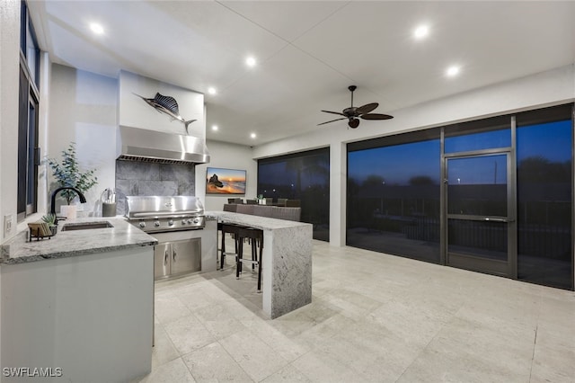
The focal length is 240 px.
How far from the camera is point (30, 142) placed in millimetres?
2746

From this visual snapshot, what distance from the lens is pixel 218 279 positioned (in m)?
3.39

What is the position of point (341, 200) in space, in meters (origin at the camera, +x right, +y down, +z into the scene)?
(1.34, 0.21, 5.81)

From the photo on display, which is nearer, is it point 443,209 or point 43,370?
point 43,370

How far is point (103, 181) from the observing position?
11.5 ft

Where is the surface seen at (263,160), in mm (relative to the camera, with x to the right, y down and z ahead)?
(-853, -1110, 8422)

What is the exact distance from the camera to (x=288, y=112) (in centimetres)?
506

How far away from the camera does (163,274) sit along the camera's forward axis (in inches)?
129

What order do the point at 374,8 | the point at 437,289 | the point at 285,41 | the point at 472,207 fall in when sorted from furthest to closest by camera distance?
the point at 472,207
the point at 437,289
the point at 285,41
the point at 374,8

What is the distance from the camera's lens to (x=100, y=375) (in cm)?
142

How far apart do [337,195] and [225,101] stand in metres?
3.32

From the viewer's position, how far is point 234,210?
15.8 ft

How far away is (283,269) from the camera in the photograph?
7.93ft

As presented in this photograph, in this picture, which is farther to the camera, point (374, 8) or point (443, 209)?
point (443, 209)

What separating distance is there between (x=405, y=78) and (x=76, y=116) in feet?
15.7

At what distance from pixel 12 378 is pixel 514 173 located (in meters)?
5.57

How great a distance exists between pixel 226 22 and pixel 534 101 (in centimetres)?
420

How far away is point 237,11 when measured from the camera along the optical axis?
2.25 metres

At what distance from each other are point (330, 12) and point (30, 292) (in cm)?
302

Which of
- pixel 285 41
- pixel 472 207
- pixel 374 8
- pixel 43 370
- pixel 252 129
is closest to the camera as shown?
pixel 43 370

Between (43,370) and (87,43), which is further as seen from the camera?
(87,43)

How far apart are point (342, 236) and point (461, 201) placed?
2553 millimetres

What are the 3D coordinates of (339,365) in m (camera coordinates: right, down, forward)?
(0.38, 1.26, 1.71)
